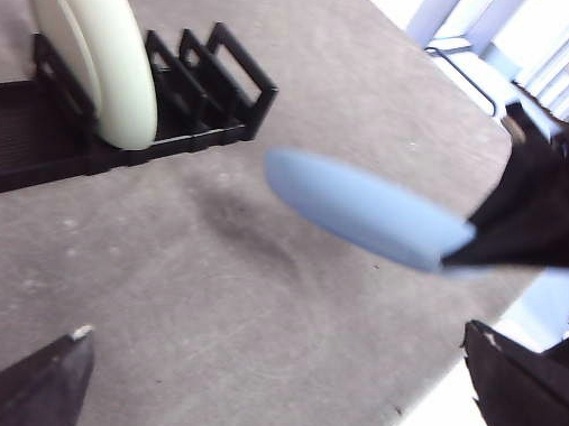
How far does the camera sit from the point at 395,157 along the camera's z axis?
736 millimetres

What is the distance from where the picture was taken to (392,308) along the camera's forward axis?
0.54 meters

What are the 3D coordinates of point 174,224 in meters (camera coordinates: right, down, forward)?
(-0.106, 0.011, 0.488)

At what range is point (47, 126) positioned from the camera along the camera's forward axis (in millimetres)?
490

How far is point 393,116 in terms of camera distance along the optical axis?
807mm

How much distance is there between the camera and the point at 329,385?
45.0 centimetres

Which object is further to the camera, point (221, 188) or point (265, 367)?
point (221, 188)

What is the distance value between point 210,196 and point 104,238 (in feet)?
0.40

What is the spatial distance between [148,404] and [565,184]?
322 mm

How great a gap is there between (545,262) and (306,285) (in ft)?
0.76

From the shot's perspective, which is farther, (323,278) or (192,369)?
(323,278)

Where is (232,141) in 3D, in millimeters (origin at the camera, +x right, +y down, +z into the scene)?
(-61, -84, 599)

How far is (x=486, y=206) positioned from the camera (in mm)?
370

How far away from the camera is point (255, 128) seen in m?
0.60

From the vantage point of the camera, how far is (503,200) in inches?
13.95

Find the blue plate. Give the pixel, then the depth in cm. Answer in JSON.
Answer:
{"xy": [361, 211], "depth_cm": 40.1}

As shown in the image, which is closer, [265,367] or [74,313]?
[74,313]

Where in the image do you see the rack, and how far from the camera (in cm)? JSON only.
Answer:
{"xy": [3, 138], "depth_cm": 46.0}

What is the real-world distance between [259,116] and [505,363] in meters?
0.52
